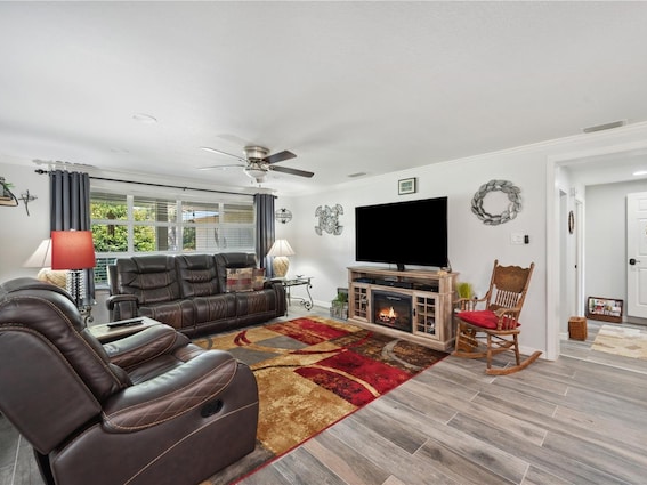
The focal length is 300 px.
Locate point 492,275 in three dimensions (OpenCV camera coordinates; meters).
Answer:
(2.00, 0.39, 3.42)

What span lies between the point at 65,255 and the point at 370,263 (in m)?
3.65

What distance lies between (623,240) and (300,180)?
5328 millimetres

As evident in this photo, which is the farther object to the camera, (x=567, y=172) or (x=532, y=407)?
(x=567, y=172)

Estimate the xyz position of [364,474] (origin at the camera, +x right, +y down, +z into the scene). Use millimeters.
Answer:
(232, 1275, 1635)

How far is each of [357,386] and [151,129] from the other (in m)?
3.00

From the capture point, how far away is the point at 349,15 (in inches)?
54.6

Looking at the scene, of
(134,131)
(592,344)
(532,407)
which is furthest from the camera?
(592,344)

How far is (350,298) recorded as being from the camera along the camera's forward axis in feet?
15.0

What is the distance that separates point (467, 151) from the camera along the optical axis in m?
3.45

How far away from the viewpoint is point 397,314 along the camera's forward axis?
156 inches

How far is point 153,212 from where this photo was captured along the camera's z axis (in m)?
5.19

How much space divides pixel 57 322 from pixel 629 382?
410 cm

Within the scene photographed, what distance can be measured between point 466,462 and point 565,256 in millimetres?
3247

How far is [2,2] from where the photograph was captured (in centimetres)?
137

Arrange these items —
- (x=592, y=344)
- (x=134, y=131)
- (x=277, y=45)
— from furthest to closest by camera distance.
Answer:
(x=592, y=344)
(x=134, y=131)
(x=277, y=45)

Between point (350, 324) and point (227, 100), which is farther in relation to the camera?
point (350, 324)

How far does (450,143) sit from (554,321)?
221cm

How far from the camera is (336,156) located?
3741mm

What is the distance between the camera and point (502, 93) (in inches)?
81.4

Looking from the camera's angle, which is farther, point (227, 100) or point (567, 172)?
point (567, 172)

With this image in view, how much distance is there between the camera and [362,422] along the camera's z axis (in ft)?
6.87

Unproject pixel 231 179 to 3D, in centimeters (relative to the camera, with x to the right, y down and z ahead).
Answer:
(-158, -108, 528)
